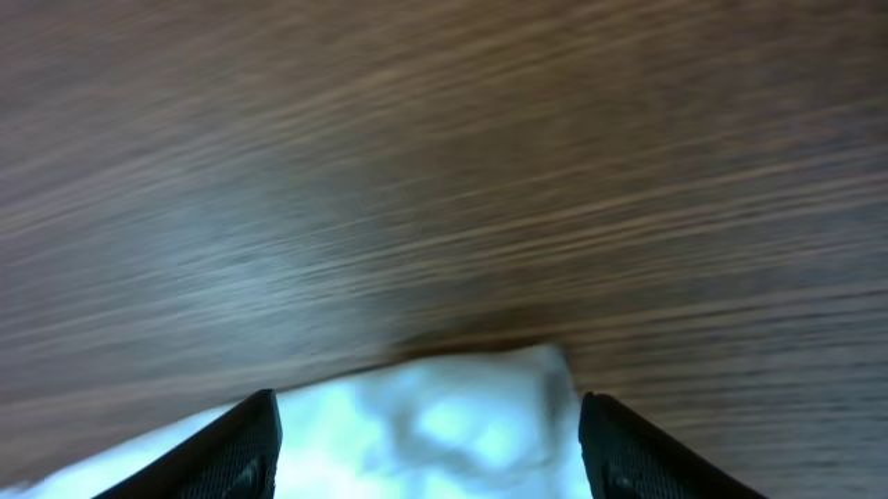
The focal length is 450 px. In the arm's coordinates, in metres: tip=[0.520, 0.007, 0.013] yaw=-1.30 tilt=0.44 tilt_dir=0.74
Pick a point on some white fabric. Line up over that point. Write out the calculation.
White fabric: at (439, 427)
Where the gripper would land: (456, 380)
Offset right in the image ≈ -0.004 m
Offset up in the image ≈ -0.012 m
Image right, in the arm's axes = (cos(yaw), sin(yaw)) = (cos(-1.30), sin(-1.30)) = (0.267, -0.964)
Image up, in the arm's axes = (-sin(yaw), cos(yaw)) = (0.964, 0.267)
Move = offset right · image right + offset up · image up = -0.004 · (0.267, -0.964) + (-0.012) · (0.964, 0.267) = (-0.013, 0.001) m
Target = tip + move = (0.520, 0.007) + (-0.013, 0.001) = (0.507, 0.008) m
Length of the move = √((-0.013)² + 0.001²) = 0.013 m
Lined up before moving (within 0.02 m)? 0.013 < 0.02, so yes
